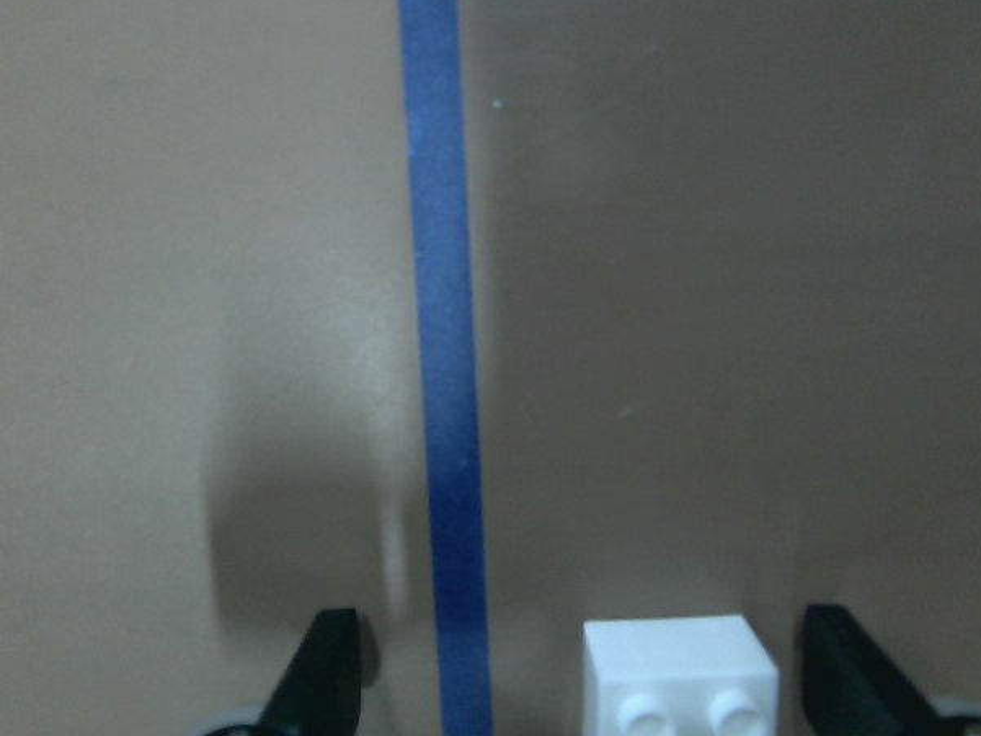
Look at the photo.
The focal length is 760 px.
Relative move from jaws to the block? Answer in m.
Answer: right: 0.012; down: 0.000; back: 0.023
